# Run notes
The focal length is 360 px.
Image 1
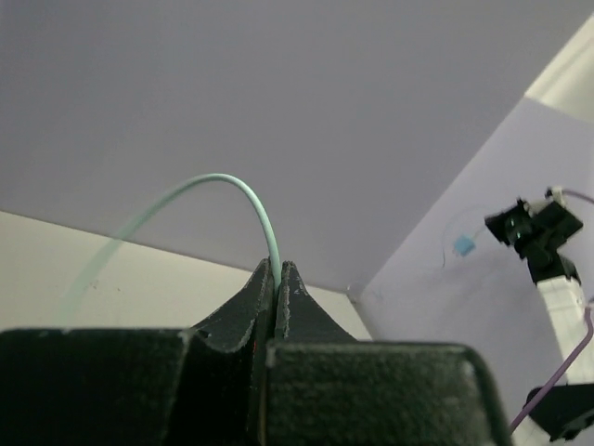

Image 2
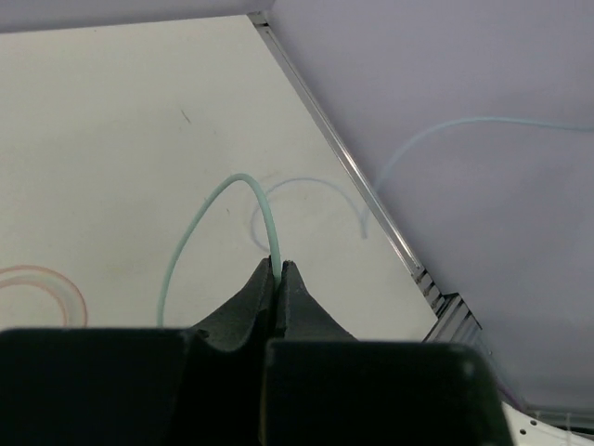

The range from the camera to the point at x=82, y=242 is 42.1 centimetres.
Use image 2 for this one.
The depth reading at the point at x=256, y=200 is 57.3 centimetres.
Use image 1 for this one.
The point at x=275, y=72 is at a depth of 81.5 centimetres.
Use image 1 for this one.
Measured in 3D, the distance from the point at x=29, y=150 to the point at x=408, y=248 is 113.9 centimetres.
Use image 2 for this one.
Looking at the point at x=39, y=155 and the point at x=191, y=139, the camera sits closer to the point at x=39, y=155.
